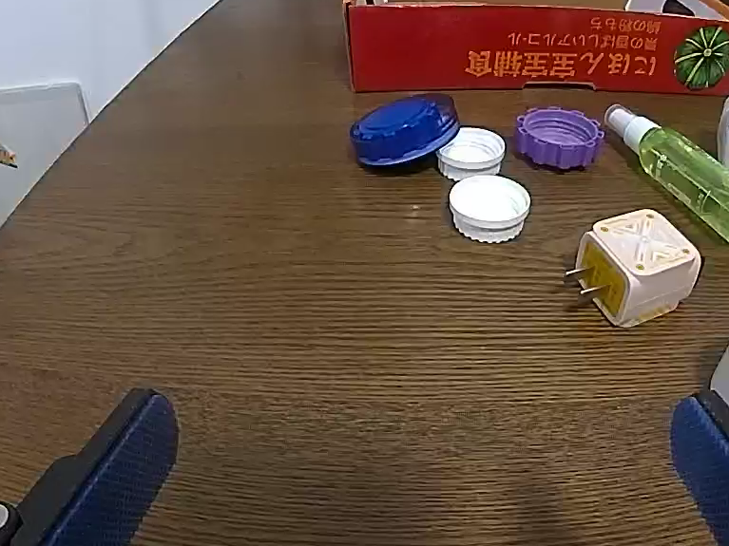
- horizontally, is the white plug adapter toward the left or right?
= right
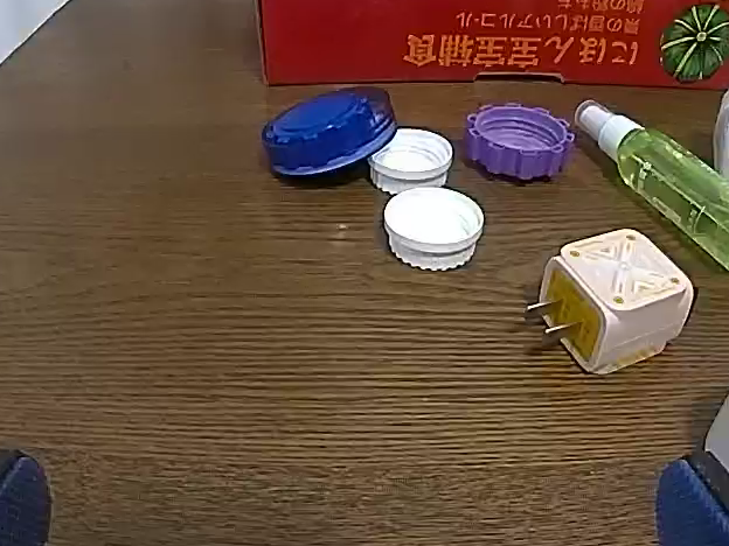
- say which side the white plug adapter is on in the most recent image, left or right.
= right
